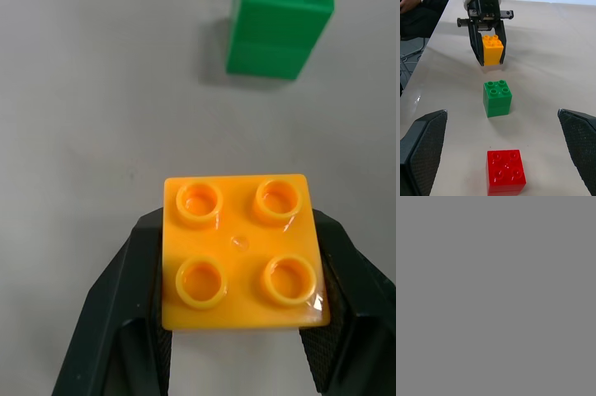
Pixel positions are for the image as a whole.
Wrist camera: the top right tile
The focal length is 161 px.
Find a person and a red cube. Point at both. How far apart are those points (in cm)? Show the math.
Person: pixel (404, 6), depth ≈ 96.9 cm
Red cube: pixel (506, 172), depth ≈ 14.2 cm
Difference across the image ≈ 81.7 cm
Depth difference = 96.9 − 14.2 = 82.7 cm
Total distance = √(difference across the image² + depth difference²) = √(81.7² + 82.7²) = 116.3 cm
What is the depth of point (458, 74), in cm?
28.9
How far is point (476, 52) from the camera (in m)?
0.266
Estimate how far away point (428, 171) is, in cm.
7.0
